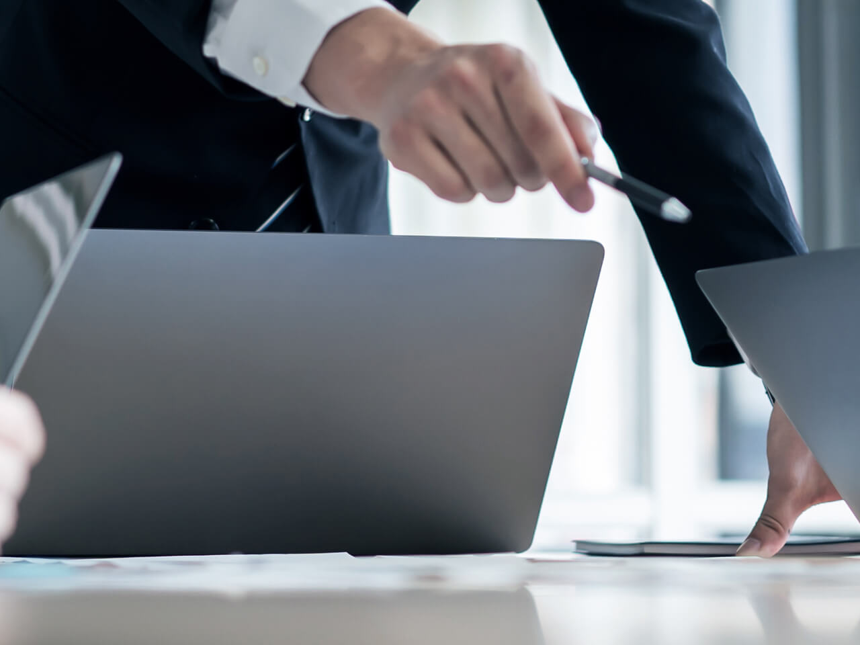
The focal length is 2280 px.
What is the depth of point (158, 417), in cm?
153.3
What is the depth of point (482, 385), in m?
1.582
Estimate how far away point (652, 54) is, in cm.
211.9
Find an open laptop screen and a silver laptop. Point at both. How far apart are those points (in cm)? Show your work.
Open laptop screen: at (21, 269), depth: about 125.4 cm
Silver laptop: at (302, 390), depth: about 153.7 cm
Gap across the image: about 15.7 cm
Depth gap = 153.7 - 125.4 = 28.3 cm
Distance = sqrt(gap across the image^2 + depth gap^2) = sqrt(15.7^2 + 28.3^2) = 32.4 cm
